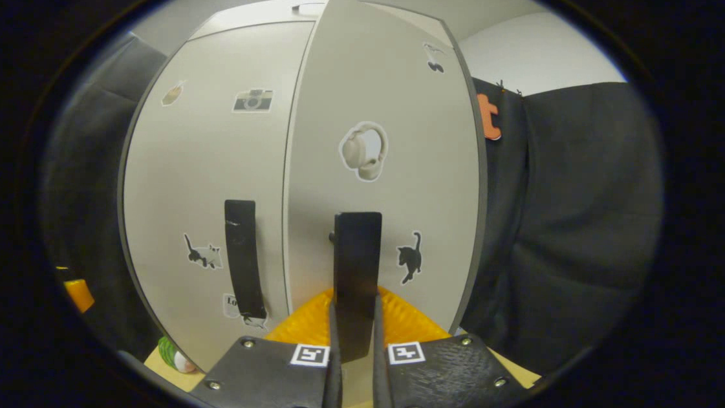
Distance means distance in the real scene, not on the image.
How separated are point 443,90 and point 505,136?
2.734 ft

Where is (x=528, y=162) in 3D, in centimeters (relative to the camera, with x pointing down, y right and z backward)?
(-24.1, 86.0, -80.3)

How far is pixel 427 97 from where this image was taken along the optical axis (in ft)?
0.70

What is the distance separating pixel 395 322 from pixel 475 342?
4.8 centimetres

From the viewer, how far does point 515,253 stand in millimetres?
814

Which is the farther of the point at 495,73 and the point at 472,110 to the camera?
the point at 495,73

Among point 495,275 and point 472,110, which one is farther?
point 495,275

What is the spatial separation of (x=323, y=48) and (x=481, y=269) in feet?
3.27

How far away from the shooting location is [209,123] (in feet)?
0.52

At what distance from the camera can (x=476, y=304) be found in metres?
0.84

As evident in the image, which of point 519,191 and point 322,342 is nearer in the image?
point 322,342

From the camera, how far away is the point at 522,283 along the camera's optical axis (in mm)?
744

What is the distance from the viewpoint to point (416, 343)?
0.07 metres

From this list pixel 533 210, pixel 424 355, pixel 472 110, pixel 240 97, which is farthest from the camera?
pixel 533 210

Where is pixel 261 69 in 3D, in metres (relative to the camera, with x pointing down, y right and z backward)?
(-0.177, -0.115, -0.170)

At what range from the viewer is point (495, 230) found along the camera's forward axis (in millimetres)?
773

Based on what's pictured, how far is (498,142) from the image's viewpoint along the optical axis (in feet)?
2.55

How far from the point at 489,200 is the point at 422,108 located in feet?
2.42

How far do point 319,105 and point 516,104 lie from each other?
122.1 centimetres

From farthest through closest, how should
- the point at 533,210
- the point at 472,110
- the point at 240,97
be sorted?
the point at 533,210 > the point at 472,110 > the point at 240,97

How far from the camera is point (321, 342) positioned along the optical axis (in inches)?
2.99

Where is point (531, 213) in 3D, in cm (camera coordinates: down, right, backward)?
(5.4, 83.4, -76.9)

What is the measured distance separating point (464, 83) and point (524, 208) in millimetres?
902
